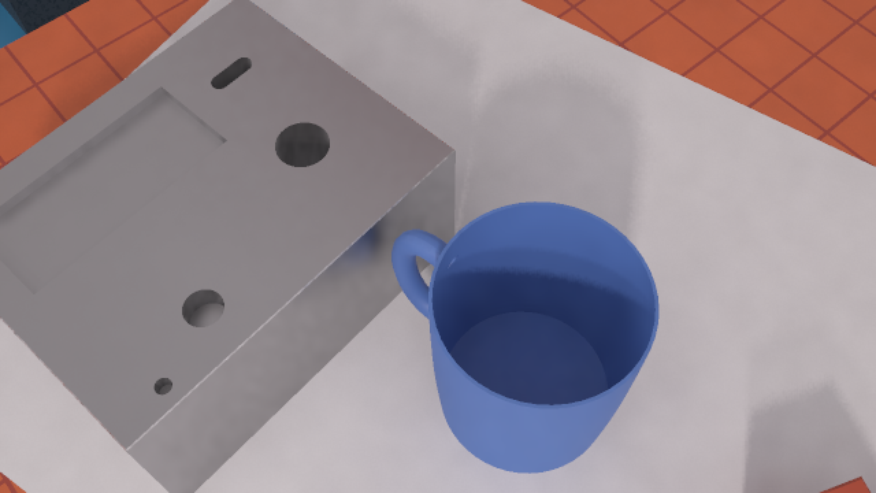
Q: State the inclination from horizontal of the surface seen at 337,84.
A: 0°
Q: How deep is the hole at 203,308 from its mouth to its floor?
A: 1.1 centimetres
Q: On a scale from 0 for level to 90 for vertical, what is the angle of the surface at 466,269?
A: 89°
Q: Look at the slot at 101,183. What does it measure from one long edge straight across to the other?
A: 4.2 centimetres
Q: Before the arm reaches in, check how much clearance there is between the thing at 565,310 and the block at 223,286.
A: 0.4 centimetres
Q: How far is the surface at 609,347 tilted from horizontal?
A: 86°
